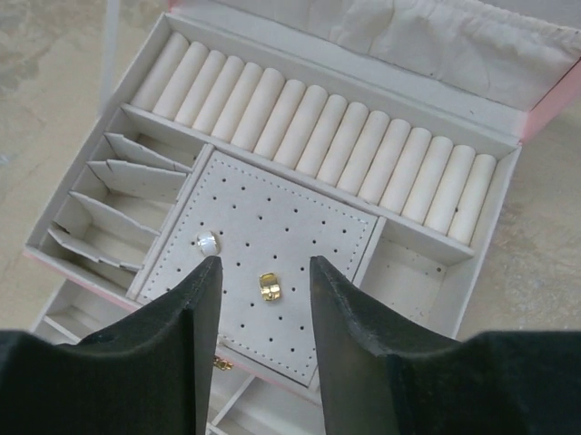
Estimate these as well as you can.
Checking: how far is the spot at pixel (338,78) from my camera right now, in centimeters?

23.2 cm

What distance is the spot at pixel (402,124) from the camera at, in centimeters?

23.7 cm

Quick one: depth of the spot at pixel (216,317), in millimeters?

124 mm

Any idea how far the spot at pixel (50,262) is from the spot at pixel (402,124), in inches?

8.3 in

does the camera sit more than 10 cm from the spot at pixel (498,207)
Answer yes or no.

yes

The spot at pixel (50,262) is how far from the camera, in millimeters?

200 mm

